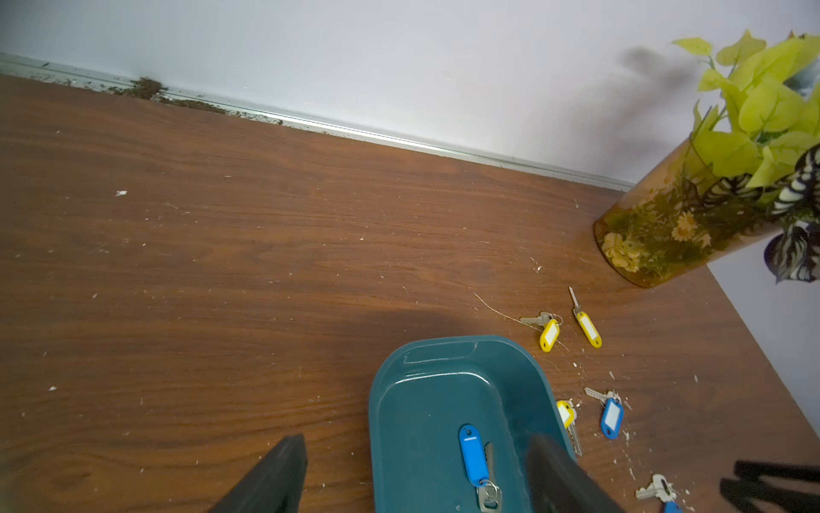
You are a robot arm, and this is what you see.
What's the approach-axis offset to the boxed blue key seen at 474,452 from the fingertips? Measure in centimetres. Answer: ~10.7 cm.
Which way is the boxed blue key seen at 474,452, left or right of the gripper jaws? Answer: Right.
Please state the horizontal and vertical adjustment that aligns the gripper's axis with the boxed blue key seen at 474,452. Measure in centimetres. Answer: Right by 6.0 cm / down by 17.4 cm.
